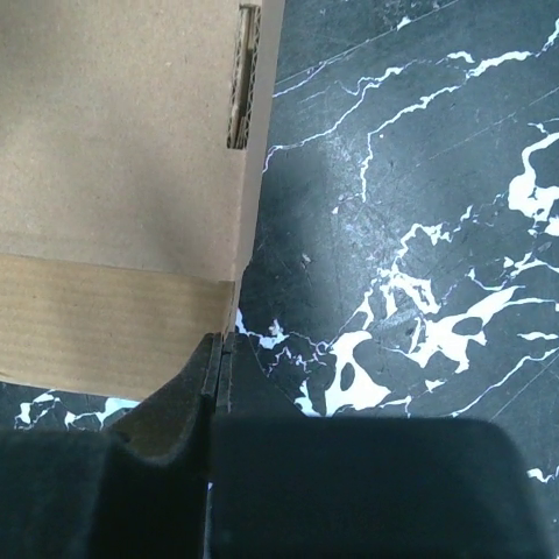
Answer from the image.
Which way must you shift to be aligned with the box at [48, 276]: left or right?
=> Left, that's it.
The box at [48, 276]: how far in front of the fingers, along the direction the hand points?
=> Approx. 2.7 cm.
